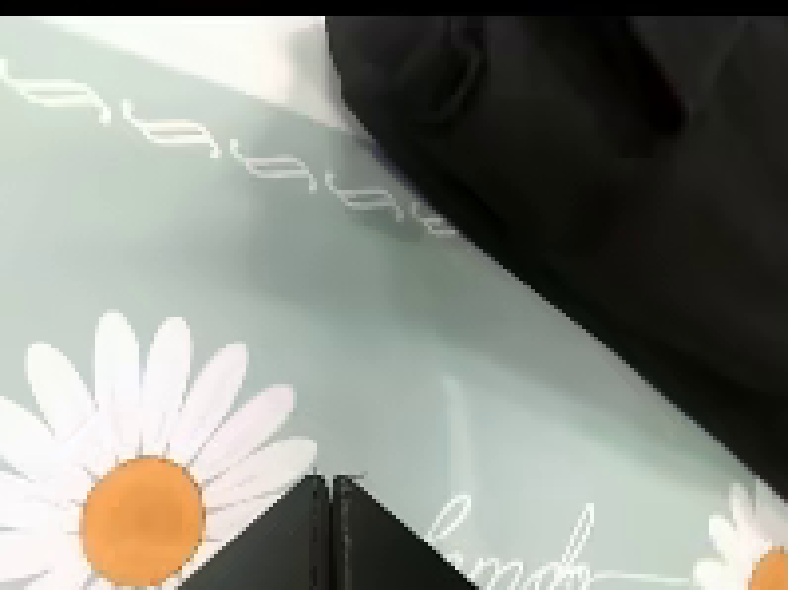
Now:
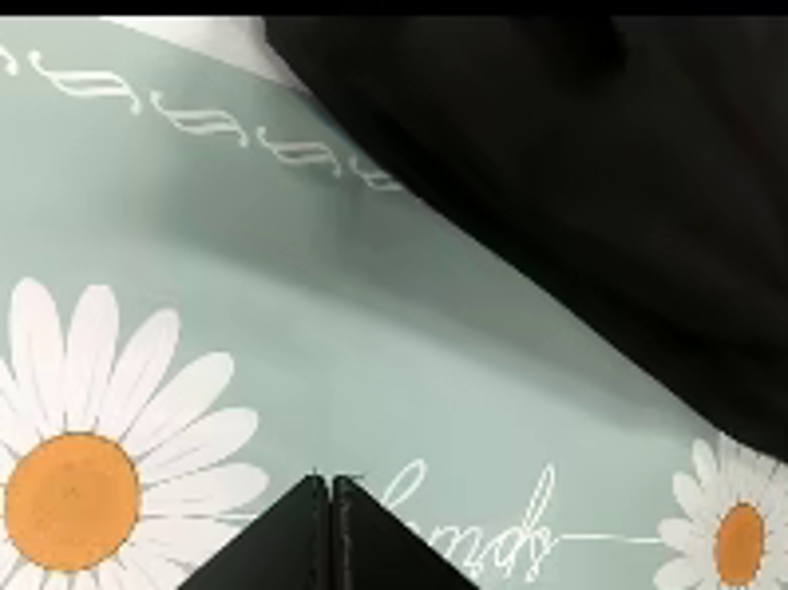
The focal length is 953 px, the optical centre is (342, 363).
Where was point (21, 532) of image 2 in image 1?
[96, 549]
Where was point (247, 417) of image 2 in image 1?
[307, 447]
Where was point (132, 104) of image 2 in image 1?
[211, 151]
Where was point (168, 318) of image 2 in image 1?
[237, 352]
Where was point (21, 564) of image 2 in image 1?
[94, 578]
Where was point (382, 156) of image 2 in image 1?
[440, 203]
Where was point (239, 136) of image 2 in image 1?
[309, 182]
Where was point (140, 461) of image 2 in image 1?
[206, 485]
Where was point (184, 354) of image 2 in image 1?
[250, 386]
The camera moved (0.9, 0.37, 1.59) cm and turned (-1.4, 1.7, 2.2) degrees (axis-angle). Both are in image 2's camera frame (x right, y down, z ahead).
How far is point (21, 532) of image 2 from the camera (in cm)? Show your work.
In image 1: (96, 549)
Lens distortion: small
Corrected for the turn = (96, 549) rotated by (1.4, -1.7, -2.2) degrees = (74, 536)
Disparity in x = 74 - 21 = 53 px
Pixels from centre = 74 - 342 = -268 px
Depth = (focal length * move right - pixels from centre * move ahead) / disparity = (953 * 0.9 - (-268) * 1.59) / 53 = (857.7 - (-426.12)) / 53 = 1283.82 / 53 = 24.2 cm
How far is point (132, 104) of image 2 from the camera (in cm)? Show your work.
In image 1: (211, 151)
Lens distortion: small
Corrected for the turn = (211, 151) rotated by (1.4, -1.7, -2.2) degrees = (173, 131)
Disparity in x = 173 - 132 = 41 px
Pixels from centre = 173 - 342 = -169 px
Depth = (focal length * move right - pixels from centre * move ahead) / disparity = (953 * 0.9 - (-169) * 1.59) / 41 = (857.7 - (-268.71)) / 41 = 1126.41 / 41 = 27.5 cm
